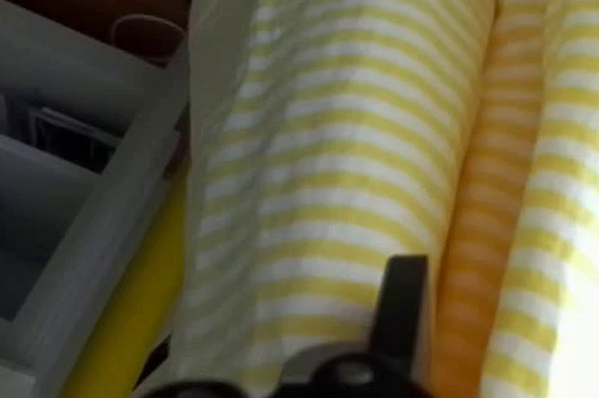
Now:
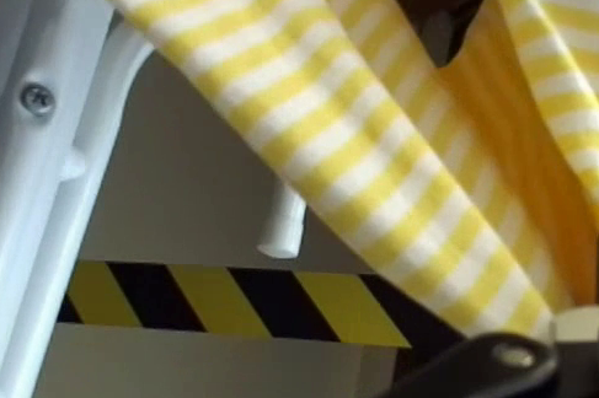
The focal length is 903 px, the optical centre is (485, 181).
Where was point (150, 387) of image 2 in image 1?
out of view
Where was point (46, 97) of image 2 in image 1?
out of view
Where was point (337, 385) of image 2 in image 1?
out of view
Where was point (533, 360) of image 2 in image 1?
on the gripper
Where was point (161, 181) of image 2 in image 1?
out of view
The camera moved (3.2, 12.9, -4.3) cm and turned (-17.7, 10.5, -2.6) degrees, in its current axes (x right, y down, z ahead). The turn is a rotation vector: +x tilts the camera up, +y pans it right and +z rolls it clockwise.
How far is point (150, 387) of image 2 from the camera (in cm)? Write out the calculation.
In image 1: out of view, so can't triangulate
Depth by eye ≈ 166.6 cm
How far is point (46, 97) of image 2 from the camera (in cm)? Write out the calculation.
In image 1: out of view, so can't triangulate
Depth by eye ≈ 29.3 cm
